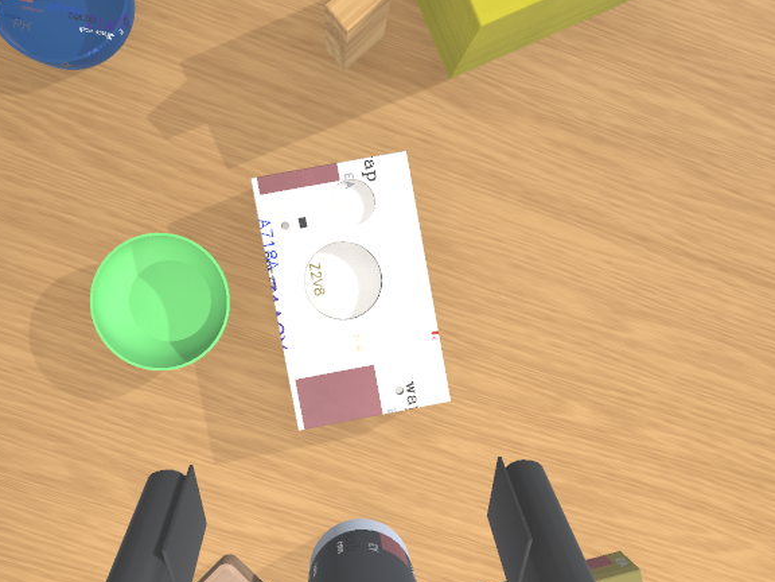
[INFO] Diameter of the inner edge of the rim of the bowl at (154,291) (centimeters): 8.2
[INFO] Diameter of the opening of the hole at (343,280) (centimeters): 4.8
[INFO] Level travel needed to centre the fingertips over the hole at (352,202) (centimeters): 10.4
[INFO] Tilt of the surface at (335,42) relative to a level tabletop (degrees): 90
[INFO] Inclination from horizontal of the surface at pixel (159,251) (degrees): 40
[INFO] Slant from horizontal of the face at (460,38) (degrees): 90
